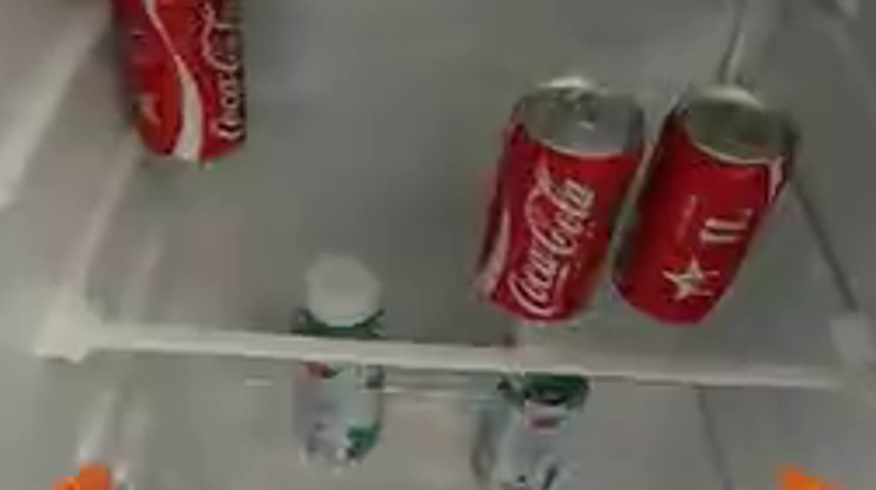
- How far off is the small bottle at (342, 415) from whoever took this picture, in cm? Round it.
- It's roughly 51 cm from the lens.
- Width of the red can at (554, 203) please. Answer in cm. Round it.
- It measures about 6 cm.
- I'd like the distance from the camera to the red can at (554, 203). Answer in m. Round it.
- Maybe 0.35 m.
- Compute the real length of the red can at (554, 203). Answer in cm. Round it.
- 11 cm or so.
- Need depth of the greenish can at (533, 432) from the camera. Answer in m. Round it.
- Depth: 0.48 m.
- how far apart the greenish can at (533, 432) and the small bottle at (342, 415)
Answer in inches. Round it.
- Roughly 5 in.
